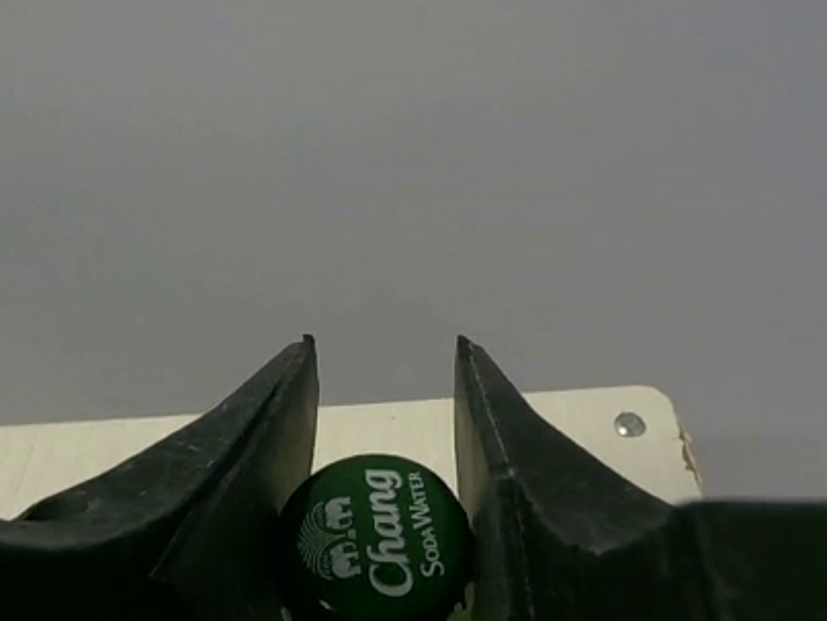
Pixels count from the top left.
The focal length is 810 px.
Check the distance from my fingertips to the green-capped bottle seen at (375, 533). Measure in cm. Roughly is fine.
4
